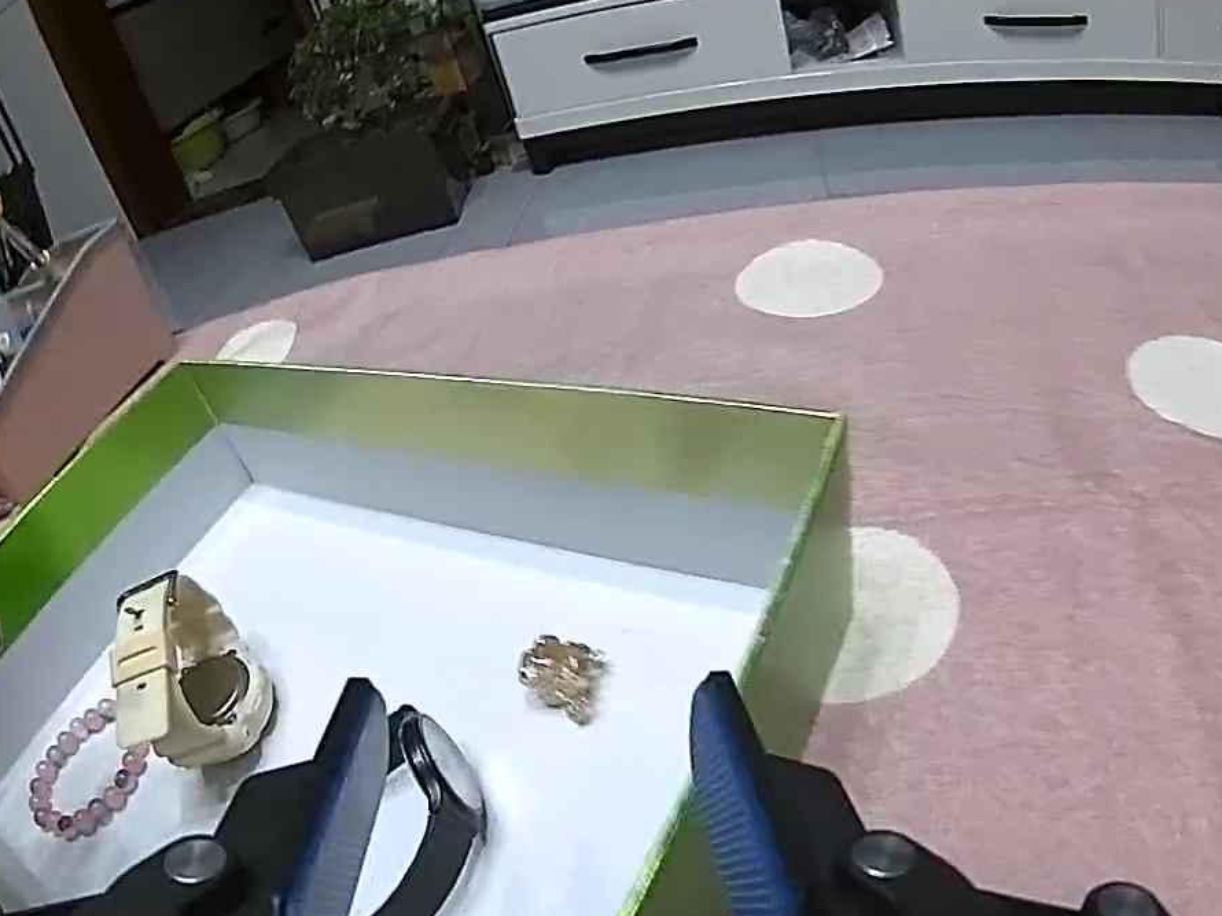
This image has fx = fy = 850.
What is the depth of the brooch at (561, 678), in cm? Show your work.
Real size: about 2.5 cm
Endpoints: (517, 665), (599, 689)
Size in the image = sqrt((599 - 517)^2 + (689 - 665)^2) = 85 px
Depth = focal length * real size / size in the image = 850 * 2.5 / 85 = 25.0 cm
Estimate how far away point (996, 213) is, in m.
0.379
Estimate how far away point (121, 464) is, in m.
0.319
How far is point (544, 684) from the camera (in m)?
0.239
